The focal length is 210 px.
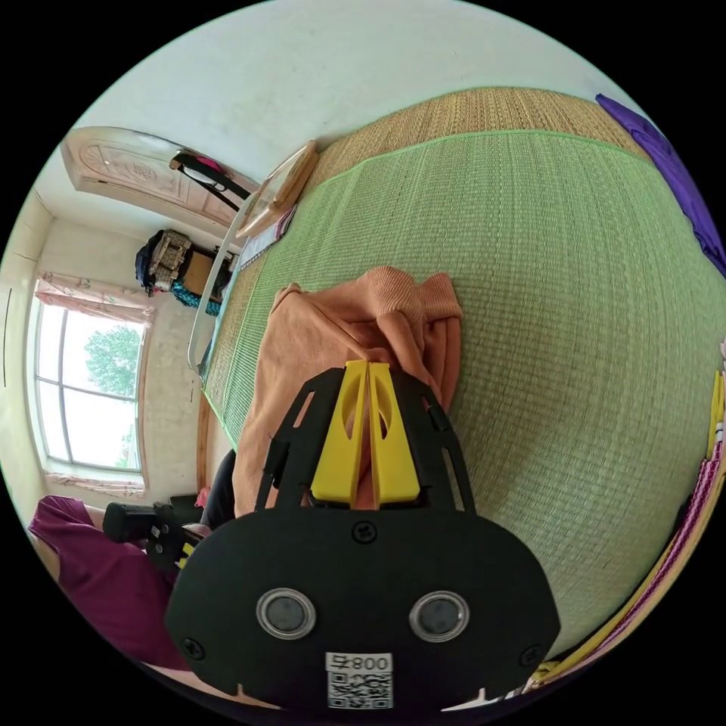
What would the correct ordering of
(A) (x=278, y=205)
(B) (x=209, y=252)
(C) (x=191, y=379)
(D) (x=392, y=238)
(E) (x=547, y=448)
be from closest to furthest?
(E) (x=547, y=448) → (D) (x=392, y=238) → (A) (x=278, y=205) → (B) (x=209, y=252) → (C) (x=191, y=379)

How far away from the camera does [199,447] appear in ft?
7.98

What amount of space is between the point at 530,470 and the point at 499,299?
15.5cm

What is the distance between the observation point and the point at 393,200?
270mm

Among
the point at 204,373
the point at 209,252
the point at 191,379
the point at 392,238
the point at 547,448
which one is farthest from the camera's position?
the point at 191,379

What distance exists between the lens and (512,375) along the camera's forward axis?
0.16 metres

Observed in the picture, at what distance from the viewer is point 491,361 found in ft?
0.56

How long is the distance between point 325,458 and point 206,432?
3517mm

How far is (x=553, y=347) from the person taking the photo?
13.7cm

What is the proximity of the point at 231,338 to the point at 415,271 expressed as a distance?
0.61 meters

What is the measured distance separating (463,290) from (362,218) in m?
0.23

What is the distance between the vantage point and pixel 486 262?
0.596 ft

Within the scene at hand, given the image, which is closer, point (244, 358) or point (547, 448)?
point (547, 448)

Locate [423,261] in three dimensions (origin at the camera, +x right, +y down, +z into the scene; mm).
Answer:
(65, -127, 227)

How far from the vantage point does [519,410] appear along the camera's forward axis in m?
0.15

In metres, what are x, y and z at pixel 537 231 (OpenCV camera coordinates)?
(0.174, -0.141, 0.148)

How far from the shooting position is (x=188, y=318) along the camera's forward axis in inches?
79.86

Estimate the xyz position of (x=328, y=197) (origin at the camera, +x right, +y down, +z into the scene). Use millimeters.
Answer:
(-92, -398, 392)

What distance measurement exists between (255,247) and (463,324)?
0.72 m

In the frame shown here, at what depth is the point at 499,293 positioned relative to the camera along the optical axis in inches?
6.78

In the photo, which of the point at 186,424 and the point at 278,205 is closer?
the point at 278,205

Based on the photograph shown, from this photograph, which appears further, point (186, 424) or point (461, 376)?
point (186, 424)

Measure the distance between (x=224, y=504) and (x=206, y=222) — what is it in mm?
1994
